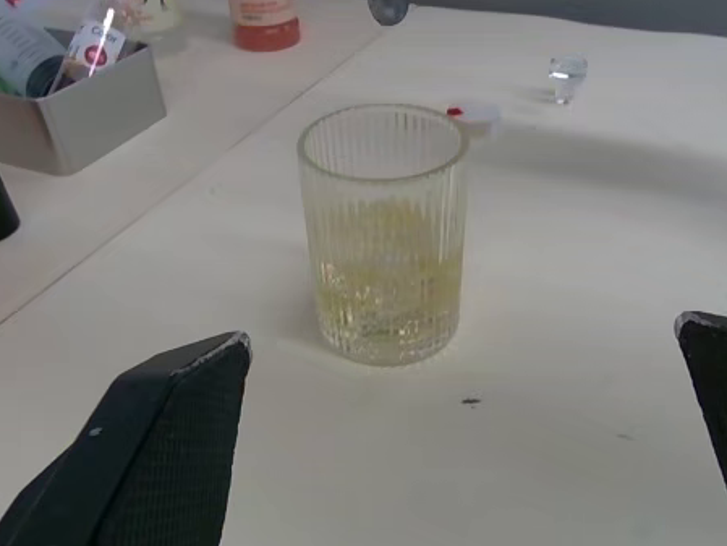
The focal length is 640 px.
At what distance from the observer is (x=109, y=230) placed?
0.39 m

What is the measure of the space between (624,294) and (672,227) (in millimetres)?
73

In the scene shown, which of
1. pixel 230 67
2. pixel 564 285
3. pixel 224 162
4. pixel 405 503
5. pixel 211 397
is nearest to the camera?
pixel 211 397

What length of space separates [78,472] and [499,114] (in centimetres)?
44.5

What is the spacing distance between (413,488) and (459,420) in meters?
0.04

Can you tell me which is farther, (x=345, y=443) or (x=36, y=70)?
(x=36, y=70)

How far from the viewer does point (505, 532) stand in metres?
0.21

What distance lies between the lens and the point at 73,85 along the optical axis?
1.406 ft

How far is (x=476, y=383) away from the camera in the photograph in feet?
0.89

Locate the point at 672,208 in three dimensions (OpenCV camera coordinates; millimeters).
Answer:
(184, -39, 369)

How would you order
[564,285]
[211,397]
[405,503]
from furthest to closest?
[564,285], [405,503], [211,397]

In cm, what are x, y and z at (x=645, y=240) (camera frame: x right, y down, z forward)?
(15.6, -1.8, 34.4)

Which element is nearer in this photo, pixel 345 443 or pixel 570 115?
pixel 345 443

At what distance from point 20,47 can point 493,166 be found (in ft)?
1.14

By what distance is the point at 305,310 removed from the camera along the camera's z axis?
12.52 inches

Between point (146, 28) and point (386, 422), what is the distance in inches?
18.24

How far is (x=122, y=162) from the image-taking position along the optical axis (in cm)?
45.2

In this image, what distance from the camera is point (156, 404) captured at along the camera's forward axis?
7.2 cm

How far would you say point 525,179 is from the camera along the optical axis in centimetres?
40.2

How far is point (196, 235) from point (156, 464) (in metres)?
0.32

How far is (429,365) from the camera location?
0.28m

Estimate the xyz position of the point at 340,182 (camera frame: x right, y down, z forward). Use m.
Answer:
(-0.008, -0.034, 0.240)

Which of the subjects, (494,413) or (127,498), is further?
(494,413)
